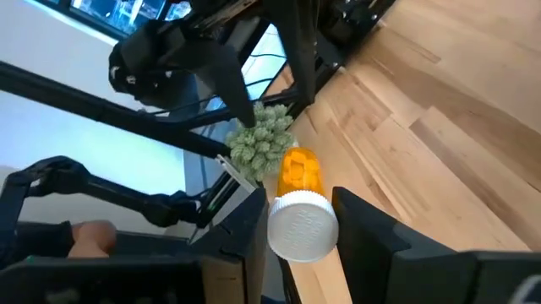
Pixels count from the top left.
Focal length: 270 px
how far away is the spot at (183, 136) from the camera in this shot
Measure in millimetres.
Judging by eye, the spot at (183, 136) is 570 mm from the camera.
I'd like the distance from the camera to the spot at (219, 234). Measure in millimetres.
The distance from the camera to the spot at (219, 234) is 68 mm.
In terms of depth, which comes first from the camera: the spot at (233, 202) or the spot at (229, 72)?
Between the spot at (233, 202) and the spot at (229, 72), the lens is nearest to the spot at (229, 72).
Depth estimate for the spot at (30, 53), please. Measure in millimetres.
The distance between the camera and the spot at (30, 53) comes out to 2625 mm.
Compute the depth of the spot at (35, 100) in camera coordinates. Measure in millimetres.
The spot at (35, 100) appears at a camera distance of 437 mm.
